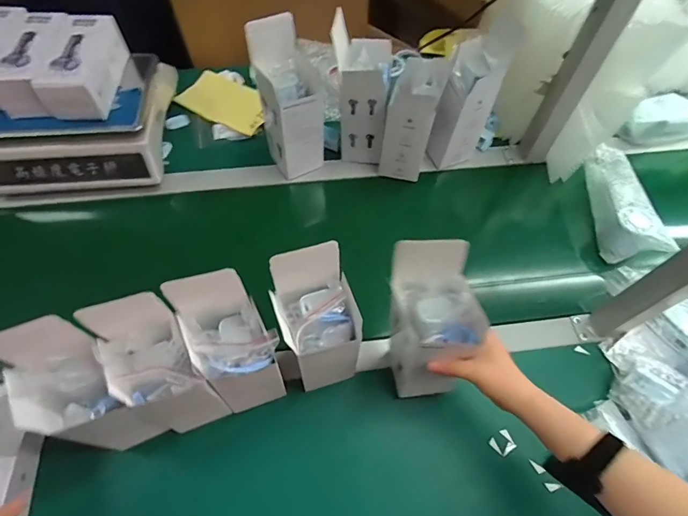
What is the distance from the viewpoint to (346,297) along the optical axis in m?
0.46

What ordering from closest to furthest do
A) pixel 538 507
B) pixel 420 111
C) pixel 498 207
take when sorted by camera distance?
1. pixel 538 507
2. pixel 420 111
3. pixel 498 207

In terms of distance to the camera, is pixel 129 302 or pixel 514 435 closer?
pixel 129 302

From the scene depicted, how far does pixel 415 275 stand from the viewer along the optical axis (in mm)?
438

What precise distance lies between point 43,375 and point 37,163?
0.44m

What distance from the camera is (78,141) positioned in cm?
66.7

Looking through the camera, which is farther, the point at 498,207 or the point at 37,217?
the point at 498,207

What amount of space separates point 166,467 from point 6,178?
538 millimetres

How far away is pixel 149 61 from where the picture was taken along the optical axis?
0.74 m

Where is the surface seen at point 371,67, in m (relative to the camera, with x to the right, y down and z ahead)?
(0.041, -0.290, 0.639)

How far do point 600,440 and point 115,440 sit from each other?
0.52 meters

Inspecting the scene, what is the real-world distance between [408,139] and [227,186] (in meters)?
0.34

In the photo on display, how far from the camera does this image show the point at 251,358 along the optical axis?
16.38 inches

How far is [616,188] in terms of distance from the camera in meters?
0.68

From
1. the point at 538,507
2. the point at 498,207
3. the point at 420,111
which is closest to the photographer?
the point at 538,507

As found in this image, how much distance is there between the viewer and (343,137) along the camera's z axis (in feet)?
2.38

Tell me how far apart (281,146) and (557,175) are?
503 millimetres

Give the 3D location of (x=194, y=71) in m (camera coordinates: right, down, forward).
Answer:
(-0.307, -0.383, 0.861)

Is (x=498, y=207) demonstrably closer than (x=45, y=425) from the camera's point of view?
No

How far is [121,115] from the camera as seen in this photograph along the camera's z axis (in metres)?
0.67

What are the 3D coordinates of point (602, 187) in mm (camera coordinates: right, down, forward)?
(423, -116, 687)

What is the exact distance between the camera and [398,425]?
0.56m

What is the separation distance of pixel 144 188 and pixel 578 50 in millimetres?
719
